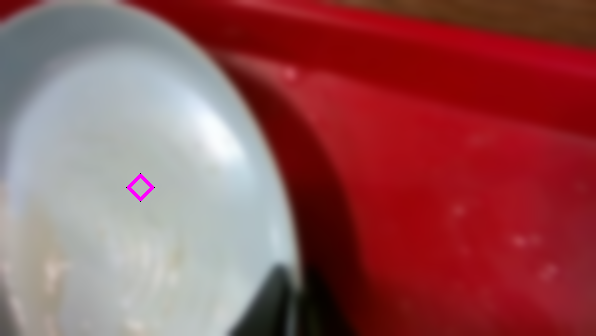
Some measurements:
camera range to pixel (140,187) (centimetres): 12
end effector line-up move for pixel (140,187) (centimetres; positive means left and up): [+6, +1]
